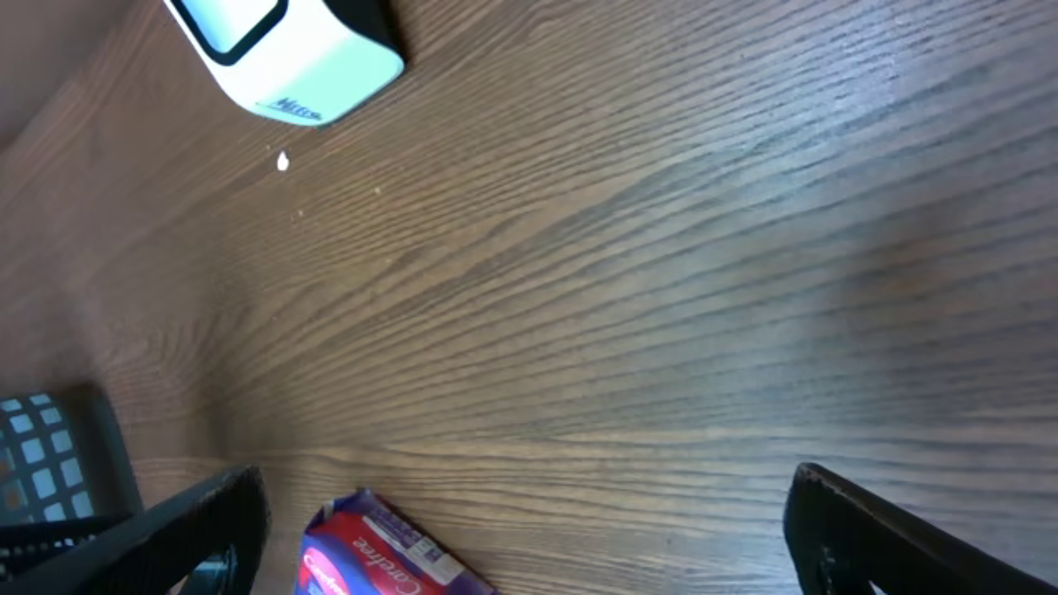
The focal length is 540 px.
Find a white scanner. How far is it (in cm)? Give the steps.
Position in the image: (300, 55)
Edge pixels: (207, 62), (404, 62)
Size in pixels = 404 − 207 = 197 px
Physical size ≈ 10.1 cm
Distance = focal length × physical size / size in pixels = 540 × 10.1 / 197 = 27.7 cm
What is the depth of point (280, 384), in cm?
41.6
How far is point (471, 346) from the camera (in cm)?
31.0
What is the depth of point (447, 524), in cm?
34.9
